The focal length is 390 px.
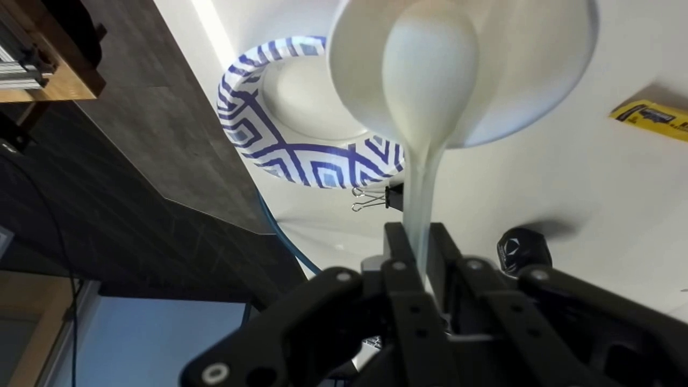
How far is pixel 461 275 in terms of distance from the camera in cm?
12.2

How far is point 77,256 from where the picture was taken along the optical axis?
10.910 ft

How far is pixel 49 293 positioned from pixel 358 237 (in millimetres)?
4386

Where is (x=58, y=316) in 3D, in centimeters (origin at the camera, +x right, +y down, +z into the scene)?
(-270.1, 112.4, 369.0)

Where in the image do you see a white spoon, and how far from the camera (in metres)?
[430, 80], 0.140 metres

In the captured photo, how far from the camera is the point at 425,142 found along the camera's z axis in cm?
14.9

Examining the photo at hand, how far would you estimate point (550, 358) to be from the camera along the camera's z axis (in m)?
0.078

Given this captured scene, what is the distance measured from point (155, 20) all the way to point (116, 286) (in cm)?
340.2

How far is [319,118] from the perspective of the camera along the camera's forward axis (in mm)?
336

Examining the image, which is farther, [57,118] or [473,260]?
[57,118]

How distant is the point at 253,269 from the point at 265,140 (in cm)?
311.2

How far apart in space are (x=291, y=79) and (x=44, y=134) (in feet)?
7.068

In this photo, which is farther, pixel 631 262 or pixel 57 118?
pixel 57 118

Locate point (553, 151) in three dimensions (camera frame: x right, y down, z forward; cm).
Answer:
(18.6, -4.1, 35.6)

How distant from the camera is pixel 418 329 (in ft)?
0.292

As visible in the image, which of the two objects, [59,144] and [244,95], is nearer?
[244,95]

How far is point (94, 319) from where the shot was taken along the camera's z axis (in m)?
3.765

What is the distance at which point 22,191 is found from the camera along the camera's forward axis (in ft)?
8.163
